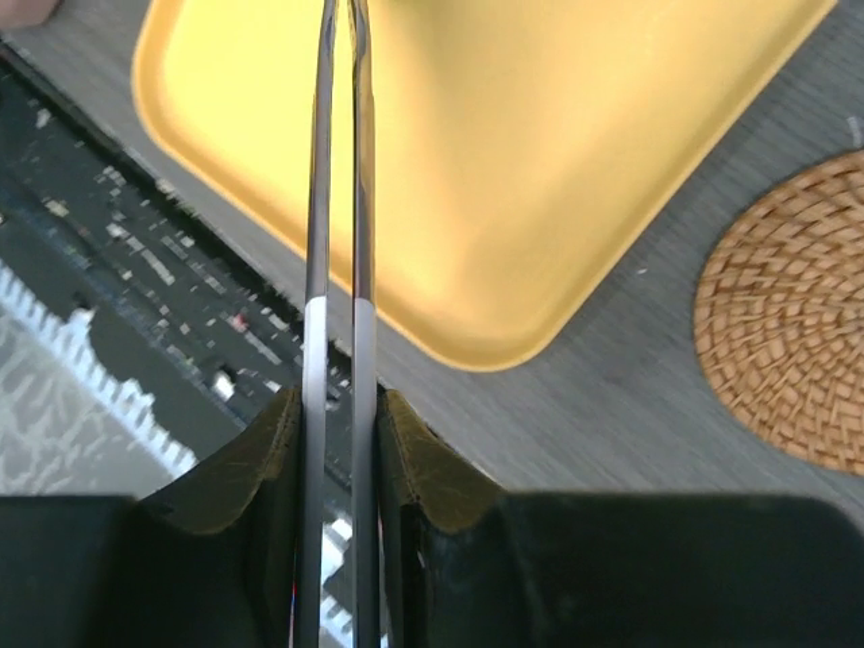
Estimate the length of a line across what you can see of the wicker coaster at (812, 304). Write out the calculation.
Actual size ≈ 9.6 cm
Edges: (811, 170), (811, 461)
Size in pixels = 461 − 170 = 291 px
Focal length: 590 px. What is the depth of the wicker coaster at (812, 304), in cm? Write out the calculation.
Distance = focal length × actual size / size in pixels = 590 × 9.6 / 291 = 19.5 cm
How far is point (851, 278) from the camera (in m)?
0.18
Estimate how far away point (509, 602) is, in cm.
4.5
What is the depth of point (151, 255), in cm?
30.7
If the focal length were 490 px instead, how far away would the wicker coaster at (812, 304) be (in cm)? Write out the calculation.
Distance = focal length × actual size / size in pixels = 490 × 9.6 / 291 = 16.2 cm
